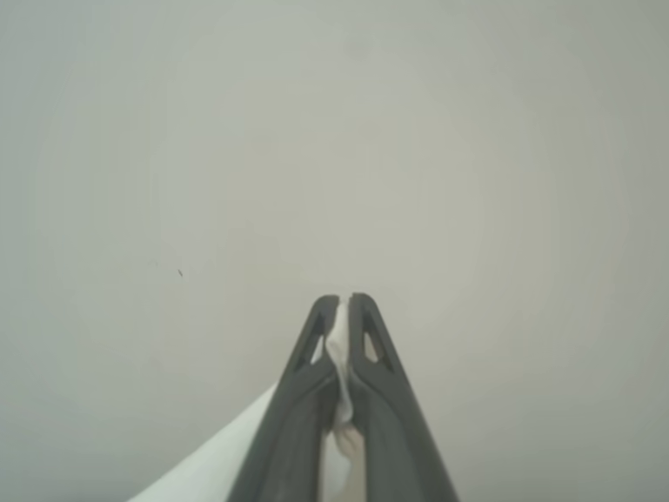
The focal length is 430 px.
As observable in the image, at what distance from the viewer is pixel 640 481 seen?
38.1cm

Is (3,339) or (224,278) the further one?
(3,339)

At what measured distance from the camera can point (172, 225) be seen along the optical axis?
0.492 metres

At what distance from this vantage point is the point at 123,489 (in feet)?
1.902

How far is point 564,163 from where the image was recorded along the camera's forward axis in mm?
365

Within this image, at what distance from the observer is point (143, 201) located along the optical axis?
498 millimetres

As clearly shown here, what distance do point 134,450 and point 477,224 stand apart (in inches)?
20.79

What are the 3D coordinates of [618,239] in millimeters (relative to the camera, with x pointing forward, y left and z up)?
(361, -249, 11)

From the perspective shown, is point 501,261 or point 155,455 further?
point 155,455

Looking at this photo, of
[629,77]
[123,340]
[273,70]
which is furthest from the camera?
[123,340]

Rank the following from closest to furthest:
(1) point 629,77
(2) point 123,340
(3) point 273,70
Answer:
(1) point 629,77 → (3) point 273,70 → (2) point 123,340

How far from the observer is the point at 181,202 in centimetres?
48.3

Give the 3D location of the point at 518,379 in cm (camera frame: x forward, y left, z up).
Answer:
(40.4, -18.4, -12.8)

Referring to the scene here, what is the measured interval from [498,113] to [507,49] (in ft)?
0.165

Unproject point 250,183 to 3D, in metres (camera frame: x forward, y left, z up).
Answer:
(0.456, 0.086, 0.069)

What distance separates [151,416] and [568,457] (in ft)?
1.634

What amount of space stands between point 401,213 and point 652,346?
0.262 meters

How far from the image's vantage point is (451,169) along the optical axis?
15.53 inches

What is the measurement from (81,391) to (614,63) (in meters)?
0.703

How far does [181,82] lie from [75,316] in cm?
32.7

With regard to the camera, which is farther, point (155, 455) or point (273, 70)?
point (155, 455)

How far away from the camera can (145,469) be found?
0.563 meters

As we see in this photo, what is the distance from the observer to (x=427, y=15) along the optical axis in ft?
1.237
